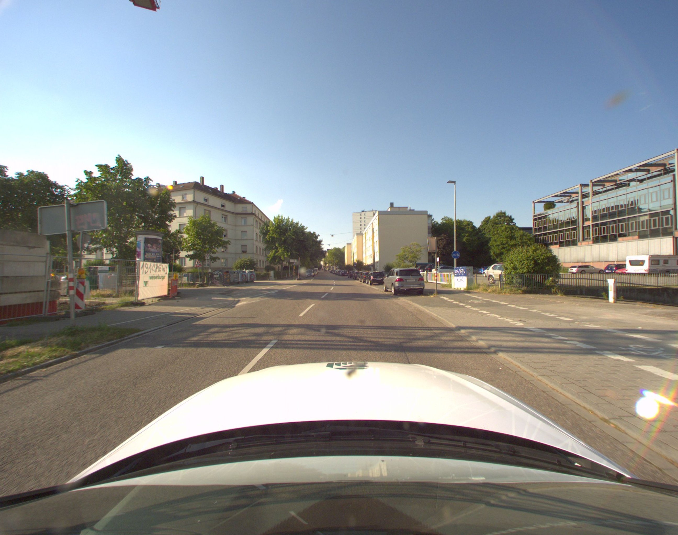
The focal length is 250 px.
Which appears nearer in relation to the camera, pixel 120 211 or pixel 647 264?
pixel 120 211

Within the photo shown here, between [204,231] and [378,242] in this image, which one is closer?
[204,231]

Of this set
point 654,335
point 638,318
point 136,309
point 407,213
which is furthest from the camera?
point 407,213

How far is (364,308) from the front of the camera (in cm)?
1037

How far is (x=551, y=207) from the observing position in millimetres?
57505

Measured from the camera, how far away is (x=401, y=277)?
618 inches

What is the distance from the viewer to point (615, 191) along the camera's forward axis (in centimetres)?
4208

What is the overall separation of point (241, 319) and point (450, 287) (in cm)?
1666

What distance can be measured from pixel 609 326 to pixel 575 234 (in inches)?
2311

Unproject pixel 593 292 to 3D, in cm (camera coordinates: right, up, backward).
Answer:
(1436, -148, -1458)

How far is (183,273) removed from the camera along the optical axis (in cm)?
3625

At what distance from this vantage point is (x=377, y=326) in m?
6.87

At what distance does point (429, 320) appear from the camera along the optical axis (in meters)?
7.74

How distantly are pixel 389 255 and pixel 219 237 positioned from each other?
138 feet

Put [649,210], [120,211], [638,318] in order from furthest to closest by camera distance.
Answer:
1. [649,210]
2. [120,211]
3. [638,318]

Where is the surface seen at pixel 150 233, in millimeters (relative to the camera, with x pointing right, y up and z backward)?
(-12476, 2046, -16373)

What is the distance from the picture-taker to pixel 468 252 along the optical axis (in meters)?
68.5

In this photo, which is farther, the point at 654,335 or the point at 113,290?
the point at 113,290

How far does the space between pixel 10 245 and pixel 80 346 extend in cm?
698

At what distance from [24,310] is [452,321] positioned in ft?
49.9

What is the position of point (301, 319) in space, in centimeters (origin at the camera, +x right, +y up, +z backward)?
(-133, -165, -794)

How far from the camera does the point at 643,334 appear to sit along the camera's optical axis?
5653 millimetres

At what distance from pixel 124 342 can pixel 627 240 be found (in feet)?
201
